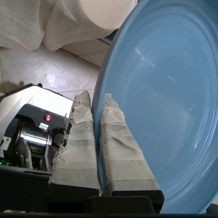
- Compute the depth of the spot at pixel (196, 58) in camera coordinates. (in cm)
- 19.6 centimetres
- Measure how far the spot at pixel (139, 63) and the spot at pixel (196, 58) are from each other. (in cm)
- 6.4 centimetres
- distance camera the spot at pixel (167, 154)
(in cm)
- 19.5 centimetres
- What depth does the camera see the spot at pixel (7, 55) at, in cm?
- 92.9 centimetres
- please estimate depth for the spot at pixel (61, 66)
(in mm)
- 1107 millimetres
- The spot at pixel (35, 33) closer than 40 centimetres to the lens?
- no
